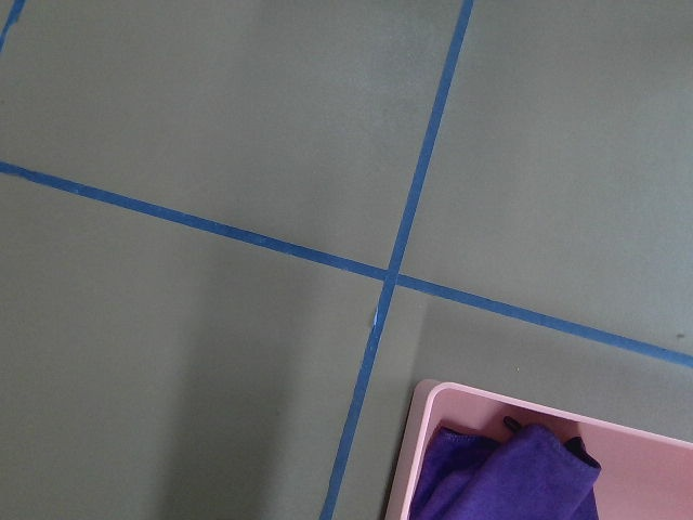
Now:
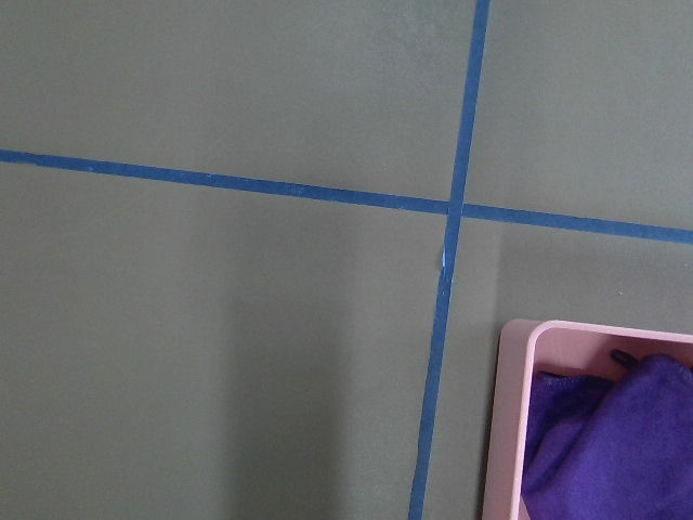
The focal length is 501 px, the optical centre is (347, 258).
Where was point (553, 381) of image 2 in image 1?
[452, 437]
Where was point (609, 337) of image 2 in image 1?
[502, 405]
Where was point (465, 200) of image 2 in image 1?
[400, 271]
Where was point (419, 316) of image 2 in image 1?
[347, 365]
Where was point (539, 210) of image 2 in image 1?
[460, 289]
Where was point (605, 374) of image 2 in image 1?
[495, 436]
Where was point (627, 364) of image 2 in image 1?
[514, 430]
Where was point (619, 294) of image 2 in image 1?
[517, 369]
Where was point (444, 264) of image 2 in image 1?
[375, 323]
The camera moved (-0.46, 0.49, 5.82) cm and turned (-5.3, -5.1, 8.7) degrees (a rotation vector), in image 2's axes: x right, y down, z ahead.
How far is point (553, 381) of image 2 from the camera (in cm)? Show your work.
Match in image 1: (452, 437)
Lens distortion: small
Corrected for the turn = (452, 437) rotated by (5.3, 5.1, -8.7) degrees = (519, 369)
Shift in x = 519 - 553 = -34 px
Pixels from centre = 519 - 347 = 172 px
Depth = (focal length · move right - pixels from centre · move ahead) / shift = (501 · (-0.46) - 172 · 5.82) / (-34) = (-230.46 - 1001.04) / (-34) = -1231.5 / (-34) = 36.2 cm
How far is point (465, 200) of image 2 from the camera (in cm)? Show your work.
Match in image 1: (400, 271)
Lens distortion: small
Corrected for the turn = (400, 271) rotated by (5.3, 5.1, -8.7) degrees = (444, 213)
Shift in x = 444 - 465 = -21 px
Pixels from centre = 444 - 347 = 97 px
Depth = (focal length · move right - pixels from centre · move ahead) / shift = (501 · (-0.46) - 97 · 5.82) / (-21) = (-230.46 - 564.54) / (-21) = -795 / (-21) = 37.9 cm
